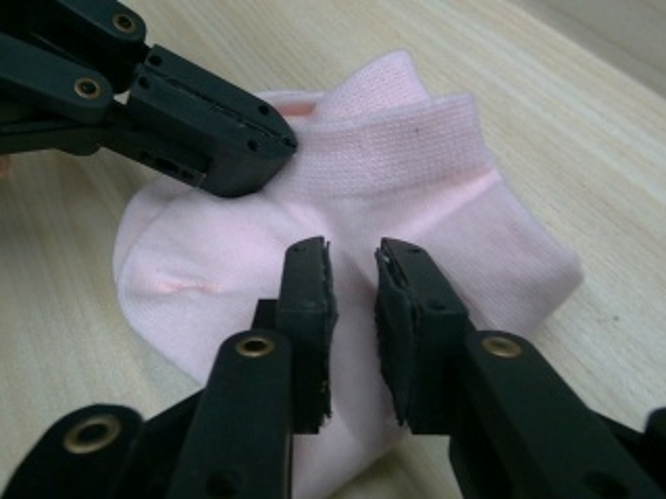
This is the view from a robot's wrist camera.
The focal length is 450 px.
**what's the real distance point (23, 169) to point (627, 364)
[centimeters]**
19.2 cm.

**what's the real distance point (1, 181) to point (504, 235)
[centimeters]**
16.5 cm.

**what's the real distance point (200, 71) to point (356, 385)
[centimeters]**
7.9 cm.

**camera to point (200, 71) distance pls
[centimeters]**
10.5 cm.

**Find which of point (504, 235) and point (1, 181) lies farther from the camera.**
Point (1, 181).

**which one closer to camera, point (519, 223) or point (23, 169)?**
Point (519, 223).

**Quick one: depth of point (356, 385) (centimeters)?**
8.7 cm.

